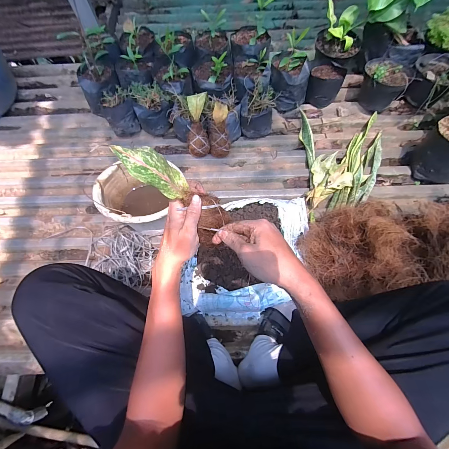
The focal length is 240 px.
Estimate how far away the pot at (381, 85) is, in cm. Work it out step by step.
Opposite edges: (379, 58), (379, 112)
Real size ≈ 21.9 cm
Apparent size = 112 - 58 = 54 px
Distance from the camera = focal length * real size / apparent size = 240 * 21.9 / 54 = 97.3 cm
